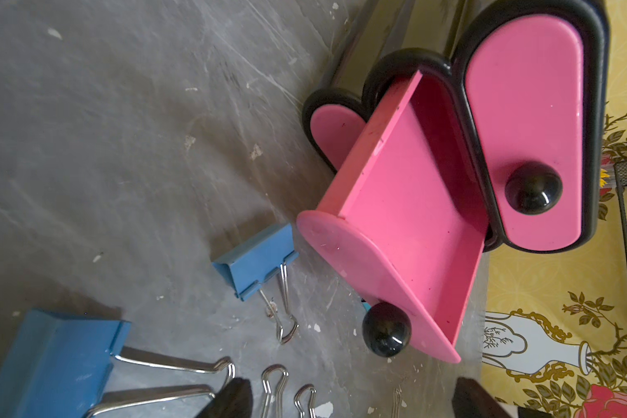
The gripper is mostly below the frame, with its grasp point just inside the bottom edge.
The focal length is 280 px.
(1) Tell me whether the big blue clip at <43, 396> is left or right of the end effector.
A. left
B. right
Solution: A
